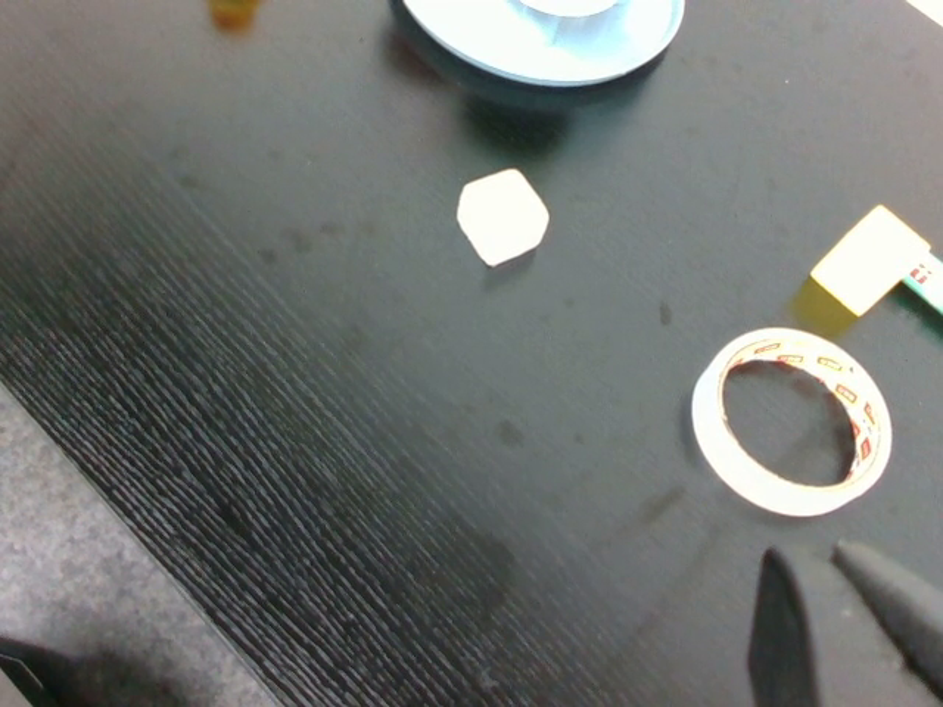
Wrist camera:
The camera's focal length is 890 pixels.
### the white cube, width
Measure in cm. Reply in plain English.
The real-world width of the white cube is close to 4.3 cm.

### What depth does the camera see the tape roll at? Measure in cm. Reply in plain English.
The range from the camera to the tape roll is 44.9 cm.

